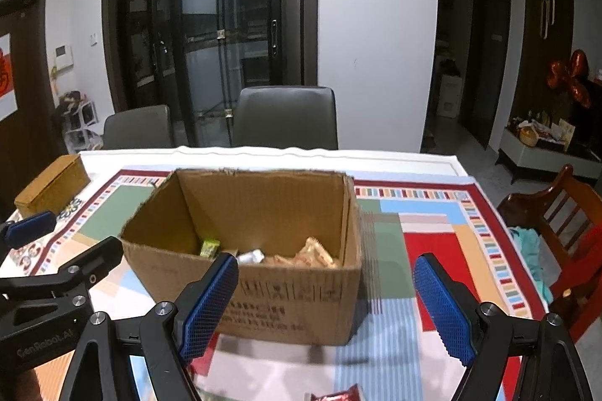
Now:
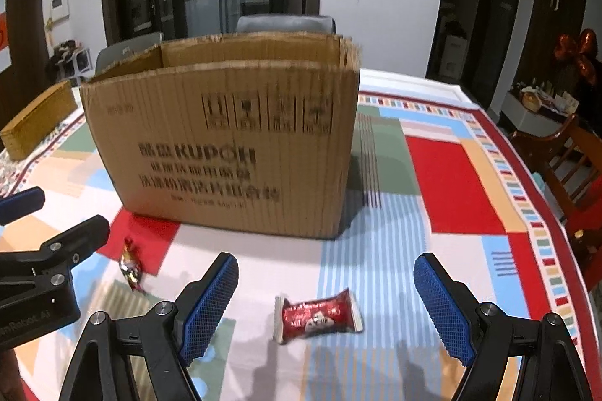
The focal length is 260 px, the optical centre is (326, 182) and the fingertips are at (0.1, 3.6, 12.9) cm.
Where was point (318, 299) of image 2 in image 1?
[335, 393]
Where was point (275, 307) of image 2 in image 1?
out of view
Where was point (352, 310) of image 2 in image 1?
[359, 398]
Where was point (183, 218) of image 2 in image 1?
[222, 330]
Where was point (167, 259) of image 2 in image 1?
[213, 362]
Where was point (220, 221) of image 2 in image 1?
[255, 336]
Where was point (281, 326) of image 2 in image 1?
out of view
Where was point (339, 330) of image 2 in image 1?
out of view
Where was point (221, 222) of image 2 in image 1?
[256, 336]
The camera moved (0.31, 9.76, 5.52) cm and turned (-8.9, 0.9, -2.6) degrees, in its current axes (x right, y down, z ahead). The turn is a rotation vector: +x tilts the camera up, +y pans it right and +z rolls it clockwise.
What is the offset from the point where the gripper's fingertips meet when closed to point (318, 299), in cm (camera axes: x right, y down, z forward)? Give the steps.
Match in image 1: (335, 393)
Lens distortion: too large to triangulate
Depth by eye ~ 17.8 cm
Right of the camera ~ -0.6 cm
Down from the camera ~ 8.7 cm
Offset = (right, down, depth) - fingertips = (-0.6, 8.7, 17.8) - (0.1, 3.6, 12.9) = (-0.7, 5.1, 4.9) cm
Would the fingertips close on that exact spot? no
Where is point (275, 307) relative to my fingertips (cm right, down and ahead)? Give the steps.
Match in image 1: out of view, so can't triangulate
Depth by eye ~ 17.5 cm
Right of the camera ~ -3.8 cm
Down from the camera ~ 9.3 cm
Offset = (right, down, depth) - fingertips = (-3.8, 9.3, 17.5) - (0.1, 3.6, 12.9) = (-3.9, 5.7, 4.6) cm
Would the fingertips close on that exact spot? no
